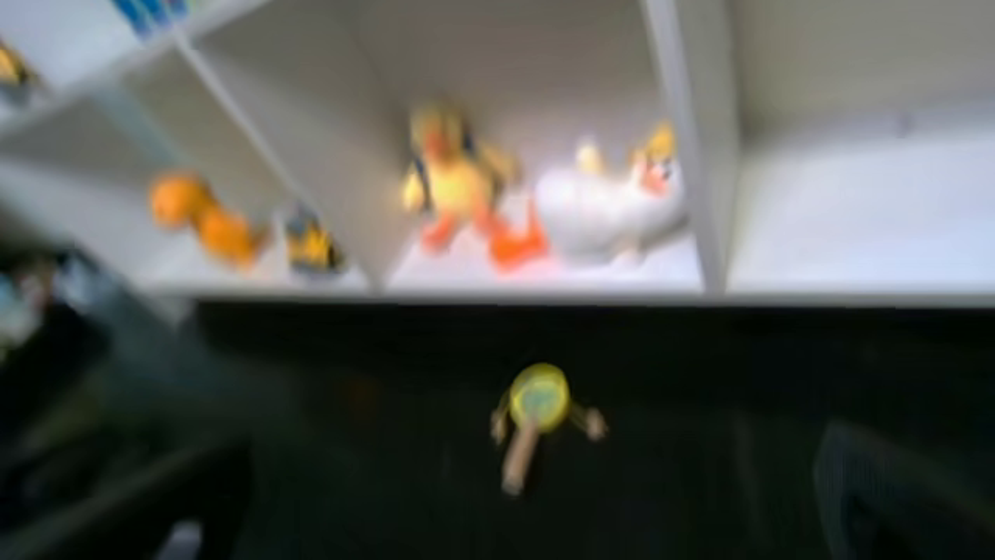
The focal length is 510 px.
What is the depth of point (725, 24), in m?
0.369
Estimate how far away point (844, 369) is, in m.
0.358
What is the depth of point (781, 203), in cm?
37.1
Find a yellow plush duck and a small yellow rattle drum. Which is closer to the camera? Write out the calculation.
Yellow plush duck: at (460, 171), depth ≈ 49.3 cm
Small yellow rattle drum: at (537, 403), depth ≈ 42.9 cm
Depths: 42.9 < 49.3
Closer to the camera: small yellow rattle drum
